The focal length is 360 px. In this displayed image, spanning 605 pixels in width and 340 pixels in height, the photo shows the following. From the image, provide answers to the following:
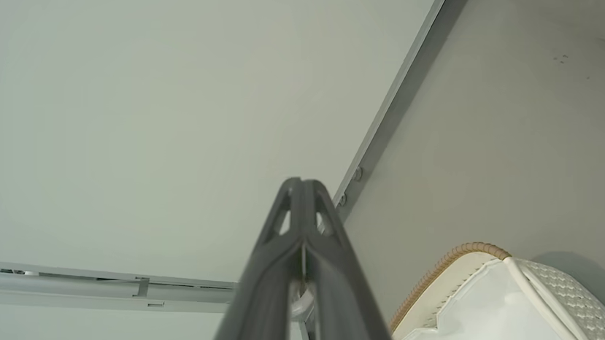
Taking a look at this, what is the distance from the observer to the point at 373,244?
85.0cm

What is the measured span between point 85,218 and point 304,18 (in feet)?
2.099

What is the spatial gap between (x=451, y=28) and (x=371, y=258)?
0.530 m

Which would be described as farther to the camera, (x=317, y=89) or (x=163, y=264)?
(x=163, y=264)

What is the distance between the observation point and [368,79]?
0.731m

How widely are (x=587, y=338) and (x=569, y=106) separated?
317 mm

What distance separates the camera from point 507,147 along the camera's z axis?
0.564 meters

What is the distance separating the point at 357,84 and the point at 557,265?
454mm

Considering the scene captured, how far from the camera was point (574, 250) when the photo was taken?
0.449 metres

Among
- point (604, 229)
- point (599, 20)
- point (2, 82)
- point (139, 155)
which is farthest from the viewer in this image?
point (139, 155)

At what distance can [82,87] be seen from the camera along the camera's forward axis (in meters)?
0.624

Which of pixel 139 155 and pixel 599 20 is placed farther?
pixel 139 155

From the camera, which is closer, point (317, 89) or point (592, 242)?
point (592, 242)

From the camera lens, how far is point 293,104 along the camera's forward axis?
732 mm

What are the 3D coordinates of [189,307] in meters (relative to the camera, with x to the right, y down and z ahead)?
(-0.270, 0.329, 0.854)

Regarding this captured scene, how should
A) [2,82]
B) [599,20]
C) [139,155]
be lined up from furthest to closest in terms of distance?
[139,155], [2,82], [599,20]

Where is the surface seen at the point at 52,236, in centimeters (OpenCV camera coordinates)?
(-56.9, 15.1, 79.2)

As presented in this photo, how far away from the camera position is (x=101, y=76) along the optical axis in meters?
0.621

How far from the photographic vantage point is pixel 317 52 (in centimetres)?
67.9

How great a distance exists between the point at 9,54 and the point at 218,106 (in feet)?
1.178

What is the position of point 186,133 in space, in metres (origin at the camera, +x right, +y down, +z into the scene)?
(-0.237, -0.075, 0.721)

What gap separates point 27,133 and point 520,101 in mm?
860

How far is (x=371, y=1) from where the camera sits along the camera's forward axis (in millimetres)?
642
